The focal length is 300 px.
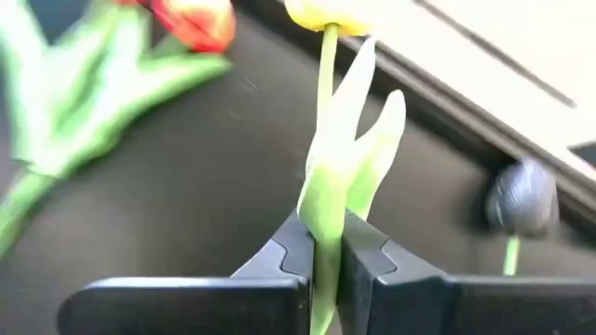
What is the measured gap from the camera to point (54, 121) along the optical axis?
6.16 inches

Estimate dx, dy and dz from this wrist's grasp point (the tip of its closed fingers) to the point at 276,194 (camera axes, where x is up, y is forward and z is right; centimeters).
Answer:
(0.1, 7.1, -2.3)

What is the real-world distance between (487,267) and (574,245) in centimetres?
6.8

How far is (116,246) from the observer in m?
0.159

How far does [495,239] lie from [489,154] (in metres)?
0.055

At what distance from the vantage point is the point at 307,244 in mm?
72

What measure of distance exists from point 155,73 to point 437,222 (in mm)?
192

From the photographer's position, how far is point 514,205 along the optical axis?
0.173m

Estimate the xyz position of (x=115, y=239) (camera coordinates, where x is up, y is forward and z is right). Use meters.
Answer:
(-0.040, 0.160, -0.096)

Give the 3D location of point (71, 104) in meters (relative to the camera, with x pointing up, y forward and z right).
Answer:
(0.032, 0.159, -0.119)

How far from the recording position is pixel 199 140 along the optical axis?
181 millimetres

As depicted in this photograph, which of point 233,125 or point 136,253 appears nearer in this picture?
point 136,253

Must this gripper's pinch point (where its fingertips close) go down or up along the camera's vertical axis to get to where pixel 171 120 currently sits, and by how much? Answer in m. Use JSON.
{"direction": "up", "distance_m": 0.045}

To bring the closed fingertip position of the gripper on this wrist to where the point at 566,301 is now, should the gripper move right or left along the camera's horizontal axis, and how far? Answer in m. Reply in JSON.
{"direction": "right", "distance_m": 0.021}

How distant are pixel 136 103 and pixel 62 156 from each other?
0.045m

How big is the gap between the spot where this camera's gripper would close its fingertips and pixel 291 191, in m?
0.074

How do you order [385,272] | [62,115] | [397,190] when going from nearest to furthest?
[385,272] → [62,115] → [397,190]

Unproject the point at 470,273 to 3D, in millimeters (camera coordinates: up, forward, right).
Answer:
(-67, 185, 107)

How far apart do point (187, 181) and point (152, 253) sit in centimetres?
4.3

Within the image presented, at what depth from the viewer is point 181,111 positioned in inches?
7.24

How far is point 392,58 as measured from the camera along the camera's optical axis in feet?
0.654

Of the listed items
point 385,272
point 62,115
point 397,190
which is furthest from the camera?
point 397,190

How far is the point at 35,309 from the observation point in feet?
0.481

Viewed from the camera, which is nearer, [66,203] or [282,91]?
[66,203]

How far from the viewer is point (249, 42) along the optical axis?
204 mm

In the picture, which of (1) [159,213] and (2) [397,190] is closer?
(1) [159,213]

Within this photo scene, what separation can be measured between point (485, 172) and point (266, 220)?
0.492ft
